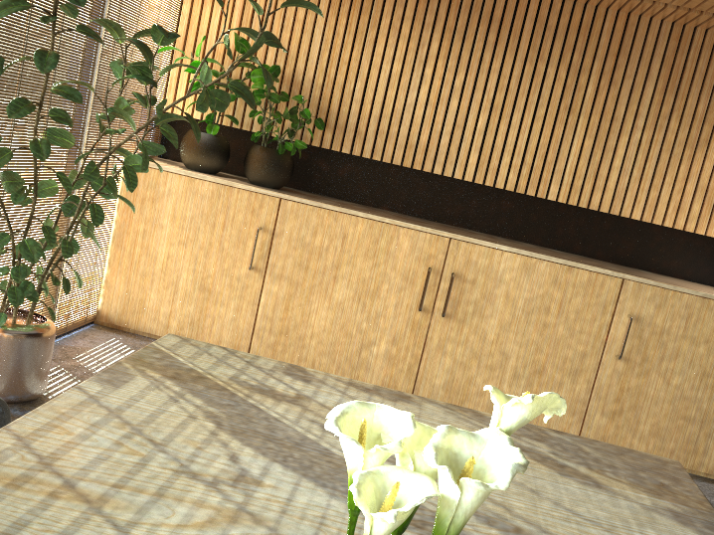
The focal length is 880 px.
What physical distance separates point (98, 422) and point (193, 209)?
435 cm

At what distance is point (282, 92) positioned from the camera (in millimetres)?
6633

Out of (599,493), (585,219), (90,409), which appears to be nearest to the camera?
(90,409)

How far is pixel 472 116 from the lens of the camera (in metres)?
6.68

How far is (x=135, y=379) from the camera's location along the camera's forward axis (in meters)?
2.53

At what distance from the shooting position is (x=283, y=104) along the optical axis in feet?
22.4

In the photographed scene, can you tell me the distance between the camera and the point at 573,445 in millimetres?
2859

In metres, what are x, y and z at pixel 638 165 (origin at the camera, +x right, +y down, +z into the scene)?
(2.08, -0.75, 6.58)

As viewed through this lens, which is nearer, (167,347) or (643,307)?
(167,347)

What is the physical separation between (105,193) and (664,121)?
4.05 meters

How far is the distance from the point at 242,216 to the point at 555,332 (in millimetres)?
2369

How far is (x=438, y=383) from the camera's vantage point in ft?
20.7

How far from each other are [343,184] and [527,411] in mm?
6014

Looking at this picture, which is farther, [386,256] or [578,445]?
[386,256]

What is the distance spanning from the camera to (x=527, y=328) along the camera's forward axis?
620 centimetres

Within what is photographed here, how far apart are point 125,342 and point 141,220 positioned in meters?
0.90

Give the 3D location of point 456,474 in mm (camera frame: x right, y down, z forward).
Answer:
(120, 248, 1046)

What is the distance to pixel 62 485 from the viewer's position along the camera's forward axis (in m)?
1.75

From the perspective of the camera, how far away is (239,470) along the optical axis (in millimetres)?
2032

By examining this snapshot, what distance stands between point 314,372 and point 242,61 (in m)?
1.81

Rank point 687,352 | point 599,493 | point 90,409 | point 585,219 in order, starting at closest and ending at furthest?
1. point 90,409
2. point 599,493
3. point 687,352
4. point 585,219

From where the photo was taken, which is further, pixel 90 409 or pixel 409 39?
pixel 409 39

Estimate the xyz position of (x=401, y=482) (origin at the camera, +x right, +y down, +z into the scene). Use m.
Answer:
(0.05, 0.26, 1.05)
